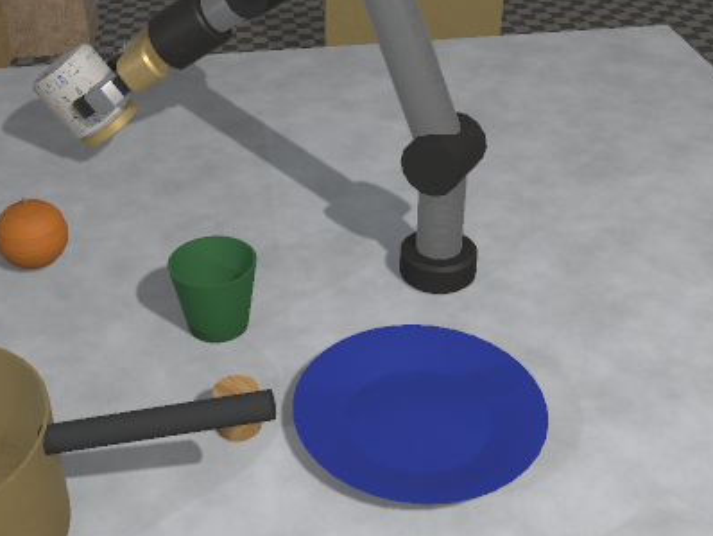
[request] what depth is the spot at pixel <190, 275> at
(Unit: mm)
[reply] 959 mm
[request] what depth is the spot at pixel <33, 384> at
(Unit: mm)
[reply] 749 mm
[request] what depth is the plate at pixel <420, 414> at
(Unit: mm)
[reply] 860 mm
